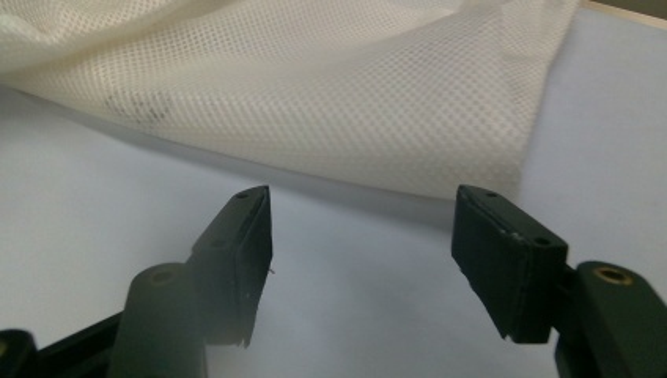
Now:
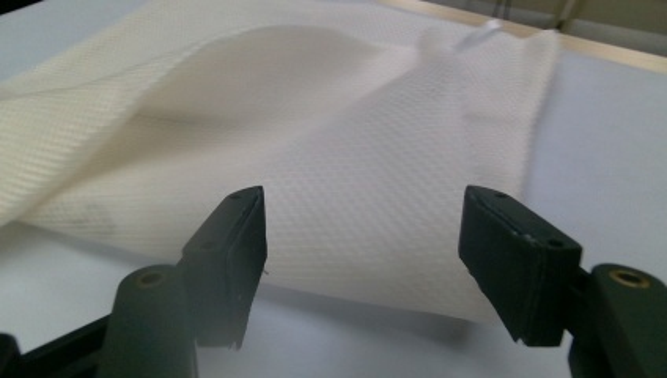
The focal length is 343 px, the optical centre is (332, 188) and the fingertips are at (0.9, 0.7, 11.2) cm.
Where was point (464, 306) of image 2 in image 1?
[484, 179]
